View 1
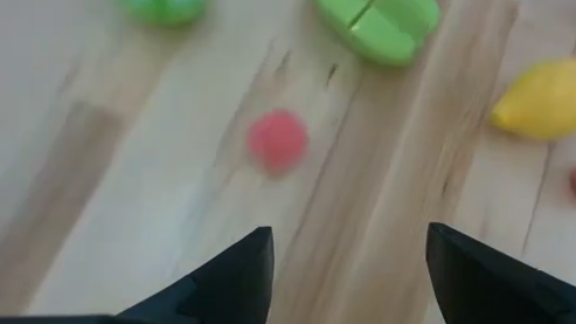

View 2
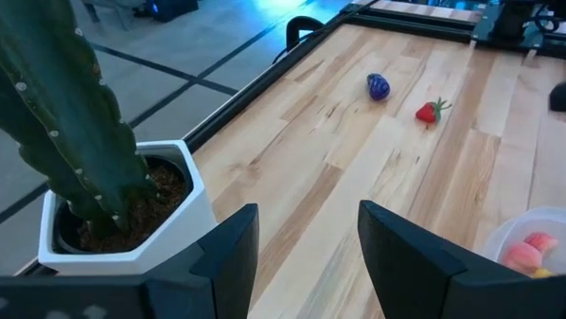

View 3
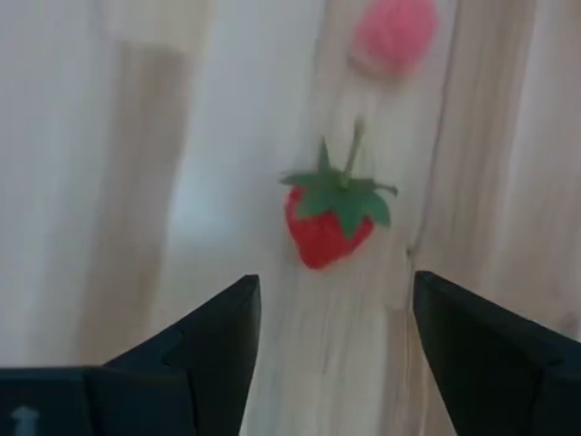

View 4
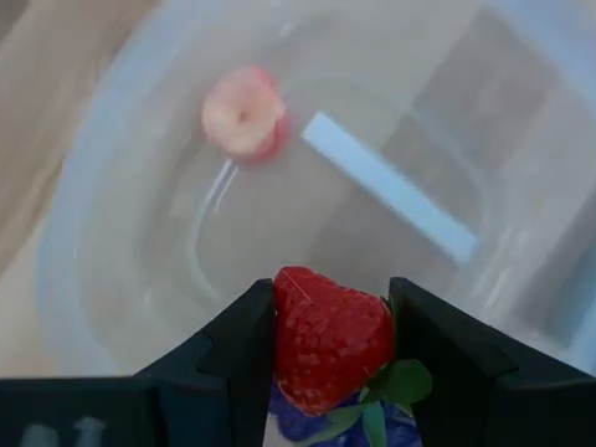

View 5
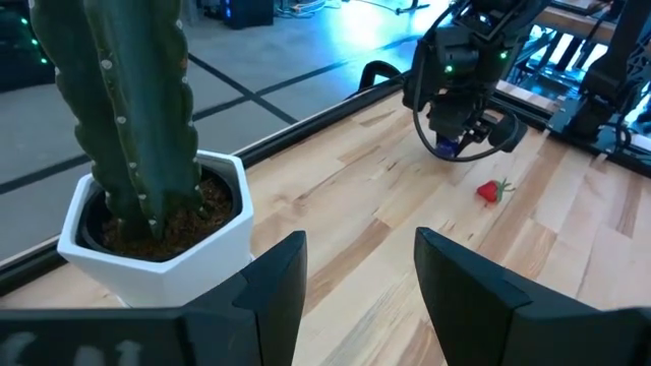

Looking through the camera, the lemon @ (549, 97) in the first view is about 18.3 cm away.
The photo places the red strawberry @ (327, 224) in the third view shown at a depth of 14.3 cm.
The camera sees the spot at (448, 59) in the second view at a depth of 65.7 cm.
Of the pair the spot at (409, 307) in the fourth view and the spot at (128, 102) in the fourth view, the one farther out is the spot at (128, 102) in the fourth view.
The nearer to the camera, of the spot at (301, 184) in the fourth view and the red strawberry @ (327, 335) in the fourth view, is the red strawberry @ (327, 335) in the fourth view.
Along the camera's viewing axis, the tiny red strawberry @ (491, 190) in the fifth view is 51.8 cm out.
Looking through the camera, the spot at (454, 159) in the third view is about 15.6 cm away.
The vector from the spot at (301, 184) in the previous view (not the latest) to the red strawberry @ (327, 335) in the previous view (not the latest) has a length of 7.7 cm.
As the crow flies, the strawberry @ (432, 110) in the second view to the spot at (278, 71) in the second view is 31.0 cm.
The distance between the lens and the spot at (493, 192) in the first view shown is 20.5 cm.
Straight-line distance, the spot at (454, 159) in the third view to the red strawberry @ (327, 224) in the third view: 6.0 cm.
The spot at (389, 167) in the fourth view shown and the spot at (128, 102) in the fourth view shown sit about 10.0 cm from each other.
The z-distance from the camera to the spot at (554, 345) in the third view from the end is 6.3 cm.
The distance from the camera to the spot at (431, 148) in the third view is 15.5 cm.
